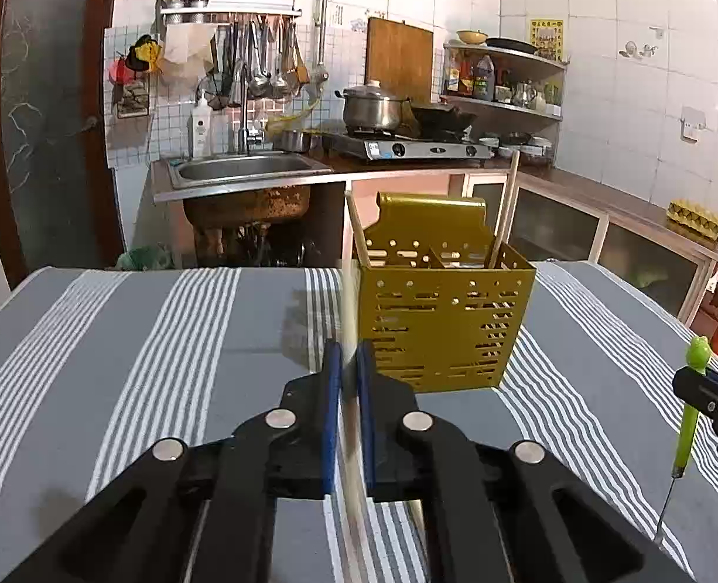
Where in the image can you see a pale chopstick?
(351,451)

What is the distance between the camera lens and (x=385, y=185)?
1308mm

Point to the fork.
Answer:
[691,416]

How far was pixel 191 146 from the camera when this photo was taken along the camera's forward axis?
1295mm

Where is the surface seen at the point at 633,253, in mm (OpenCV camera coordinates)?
(1158, -133, 1197)

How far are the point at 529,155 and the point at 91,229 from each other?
223.2cm

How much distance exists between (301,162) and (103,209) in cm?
89.0

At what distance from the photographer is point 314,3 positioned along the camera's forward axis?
4.114 feet

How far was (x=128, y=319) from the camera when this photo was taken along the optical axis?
0.369 meters

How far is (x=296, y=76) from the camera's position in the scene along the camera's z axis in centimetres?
134.1

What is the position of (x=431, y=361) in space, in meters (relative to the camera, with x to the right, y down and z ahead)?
(0.065, 0.063, 0.314)

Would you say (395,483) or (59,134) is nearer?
(395,483)

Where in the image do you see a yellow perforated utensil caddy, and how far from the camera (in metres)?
(442,311), 0.287 metres

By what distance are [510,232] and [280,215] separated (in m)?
1.179

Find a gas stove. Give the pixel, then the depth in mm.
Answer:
(407, 147), 1301 mm

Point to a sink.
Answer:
(243, 170)

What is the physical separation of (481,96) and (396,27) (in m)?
0.631

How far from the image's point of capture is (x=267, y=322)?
1.314 ft

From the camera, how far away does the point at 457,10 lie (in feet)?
5.369

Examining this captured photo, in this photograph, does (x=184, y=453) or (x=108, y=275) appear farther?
(x=108, y=275)

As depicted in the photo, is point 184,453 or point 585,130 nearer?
point 184,453

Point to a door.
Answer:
[50,100]

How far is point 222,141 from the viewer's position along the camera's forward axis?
133.3 centimetres
